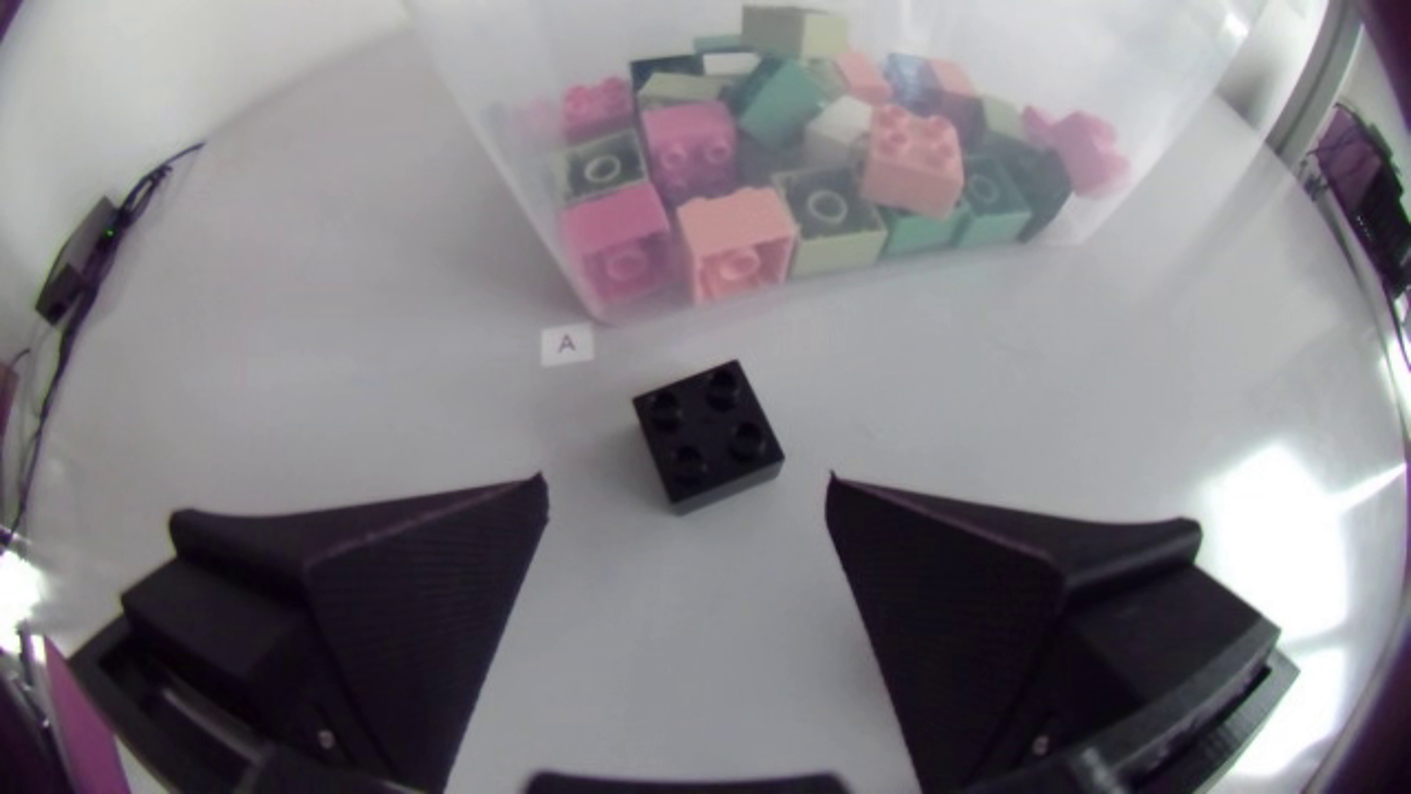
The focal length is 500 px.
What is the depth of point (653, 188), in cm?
11.5
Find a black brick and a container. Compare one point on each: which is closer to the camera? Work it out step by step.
Black brick: pixel (711, 444), depth ~ 12.7 cm
Container: pixel (532, 133), depth ~ 9.1 cm
Compare the depths: 9.1 < 12.7
Closer: container
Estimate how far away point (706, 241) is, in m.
0.14
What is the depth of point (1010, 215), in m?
0.15
